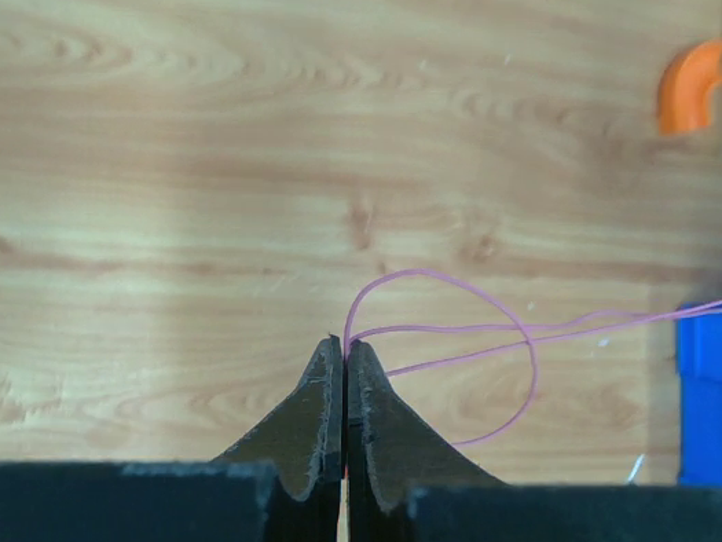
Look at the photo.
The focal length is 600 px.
If I'm looking through this camera, how far away is the spot at (54, 405)?

33.3 centimeters.

How far away does the spot at (244, 392) sit from the point where this was shot?

36.7 centimeters.

Tell me how far into the scene the spot at (294, 416) sits, measured from the camera.

9.4 centimeters.

From this vantage point, how far off is the spot at (677, 211)?

47.0 centimeters.

Quick sanity check: the spot at (717, 149) more than 20 centimeters out from the camera? Write 1 for yes and 0 for no.

1

How far back from the lens is the spot at (399, 124)?

39.7 centimeters.

What distance separates the spot at (286, 315) from the camera?

37.5 centimeters.

How far is it from the spot at (717, 149) over to the spot at (677, 211)?

6.4 centimeters.

